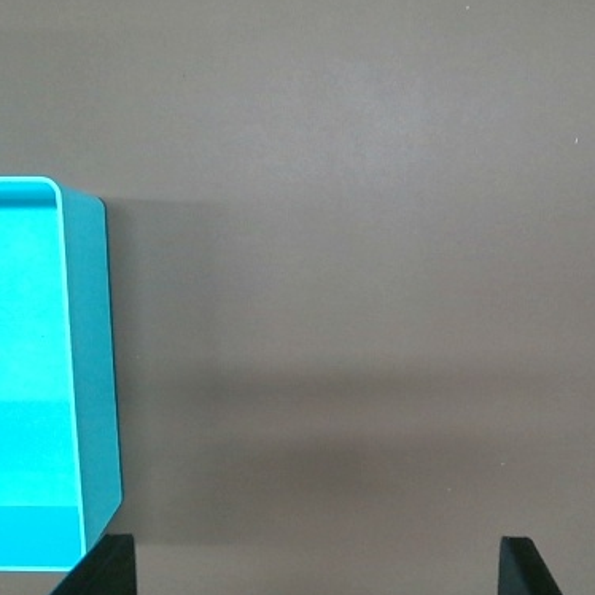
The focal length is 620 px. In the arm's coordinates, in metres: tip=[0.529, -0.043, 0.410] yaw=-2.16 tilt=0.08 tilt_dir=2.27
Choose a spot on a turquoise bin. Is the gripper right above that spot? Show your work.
Turquoise bin: at (97, 376)
Where the gripper would land: (358, 311)
Gap right in the image ~ -0.226 m
Gap up in the image ~ -0.044 m
Image right, in the arm's axes = (cos(yaw), sin(yaw)) = (cos(-2.16), sin(-2.16)) = (-0.556, -0.831)
Image up, in the arm's axes = (-sin(yaw), cos(yaw)) = (0.831, -0.556)
Move = gap right * image right + gap up * image up = -0.226 * (-0.556, -0.831) + (-0.044) * (0.831, -0.556) = (0.089, 0.212) m
Goal = tip + move = (0.529, -0.043) + (0.089, 0.212) = (0.618, 0.169) m
Distance to move = sqrt(0.089**2 + 0.212**2) = 0.230 m
Lined up (within 0.02 m)? 0.230 >= 0.02, so no
